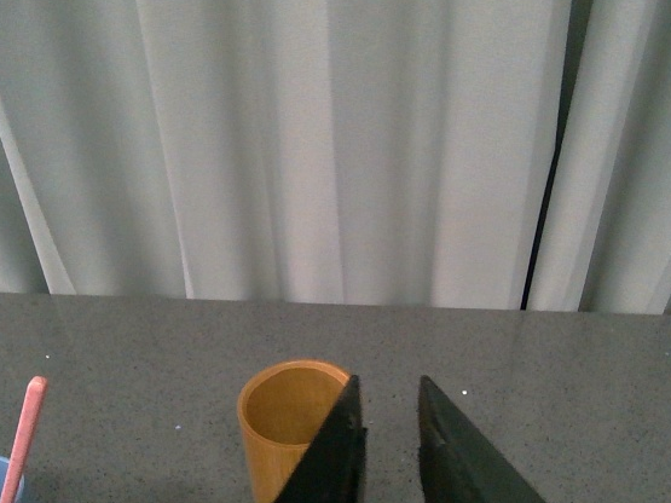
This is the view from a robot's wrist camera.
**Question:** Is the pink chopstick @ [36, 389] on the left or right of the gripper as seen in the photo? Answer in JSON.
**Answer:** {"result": "left"}

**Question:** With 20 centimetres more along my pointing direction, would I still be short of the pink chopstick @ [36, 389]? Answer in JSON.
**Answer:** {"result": false}

